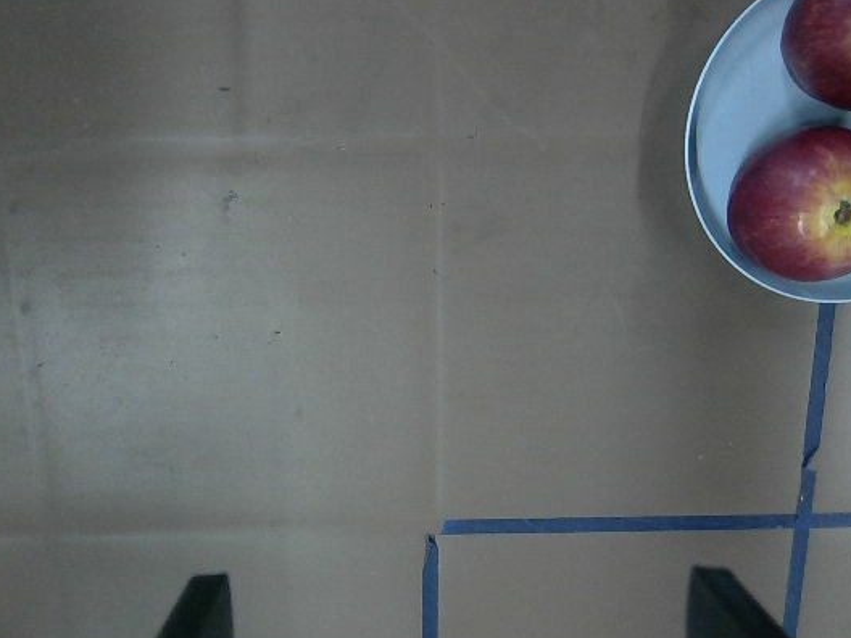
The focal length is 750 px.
Input: Aligning with the plate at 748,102. Lateral correction? Vertical correction (millimeters)?
Output: 180 to the right, 155 up
Input: the apple at 817,198 relative to the jaws, all three axes please
Give it in millimeters.
Output: 189 to the right, 98 up, 208 forward
Input: How far does the hand have to reach forward to get level with the plate (millimeters)? Number only.
Output: 267
